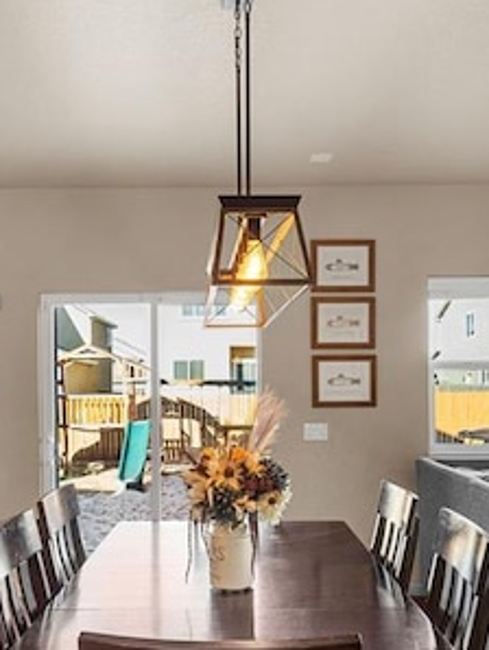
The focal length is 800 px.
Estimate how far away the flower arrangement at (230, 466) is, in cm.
210.5
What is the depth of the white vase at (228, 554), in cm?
217.1
